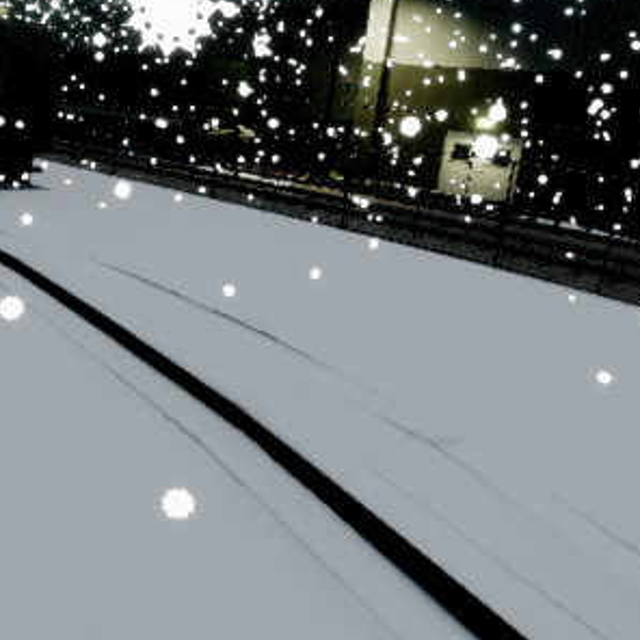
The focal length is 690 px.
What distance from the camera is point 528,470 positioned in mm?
5628

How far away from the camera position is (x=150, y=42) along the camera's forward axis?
115cm

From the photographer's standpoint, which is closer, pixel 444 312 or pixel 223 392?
pixel 223 392

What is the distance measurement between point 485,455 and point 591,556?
117 cm

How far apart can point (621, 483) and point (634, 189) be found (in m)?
21.8

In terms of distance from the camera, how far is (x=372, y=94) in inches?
1151

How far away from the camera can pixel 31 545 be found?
4043 millimetres

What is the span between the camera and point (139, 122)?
26303mm

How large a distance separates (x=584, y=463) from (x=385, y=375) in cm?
186

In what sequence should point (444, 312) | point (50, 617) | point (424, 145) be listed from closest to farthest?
1. point (50, 617)
2. point (444, 312)
3. point (424, 145)

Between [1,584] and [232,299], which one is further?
[232,299]

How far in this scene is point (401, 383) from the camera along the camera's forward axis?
22.7 feet

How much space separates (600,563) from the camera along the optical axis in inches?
180

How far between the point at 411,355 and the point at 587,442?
6.40ft

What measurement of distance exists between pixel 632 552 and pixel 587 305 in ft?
27.0

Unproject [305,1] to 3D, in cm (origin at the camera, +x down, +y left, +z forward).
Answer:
(-1917, 84, 3975)

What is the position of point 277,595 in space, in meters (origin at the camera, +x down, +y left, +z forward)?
(1.51, 0.27, 4.13)

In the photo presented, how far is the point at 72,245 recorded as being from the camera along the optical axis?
33.8 ft

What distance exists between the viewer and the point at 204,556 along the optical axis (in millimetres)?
4295

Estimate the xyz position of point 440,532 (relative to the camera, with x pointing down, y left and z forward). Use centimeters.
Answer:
(123, -67, 451)

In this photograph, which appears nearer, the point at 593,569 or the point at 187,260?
the point at 593,569

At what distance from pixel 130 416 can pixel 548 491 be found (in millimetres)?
3185

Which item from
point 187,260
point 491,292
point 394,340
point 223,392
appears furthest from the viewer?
point 491,292
